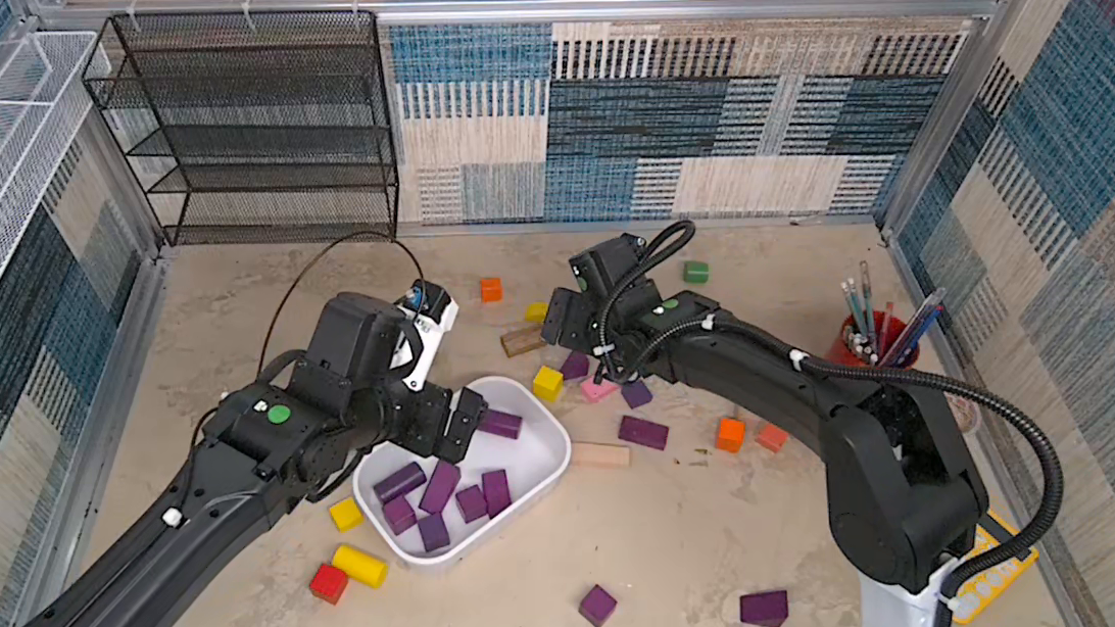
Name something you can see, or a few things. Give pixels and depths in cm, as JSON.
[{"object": "purple cube", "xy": [597, 606], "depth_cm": 84.5}, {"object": "yellow cylinder block", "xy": [372, 571], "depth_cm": 87.2}, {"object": "red cube block", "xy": [329, 582], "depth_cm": 87.1}, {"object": "small yellow cube block", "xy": [348, 517], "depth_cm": 88.0}, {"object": "black wire mesh shelf", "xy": [203, 103], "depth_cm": 108.0}]
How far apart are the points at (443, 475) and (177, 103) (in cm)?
63.9
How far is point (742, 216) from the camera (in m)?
1.279
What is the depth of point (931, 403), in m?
0.537
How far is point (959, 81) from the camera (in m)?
1.042
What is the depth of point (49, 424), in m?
0.990
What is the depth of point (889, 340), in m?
0.972
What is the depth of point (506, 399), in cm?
97.2
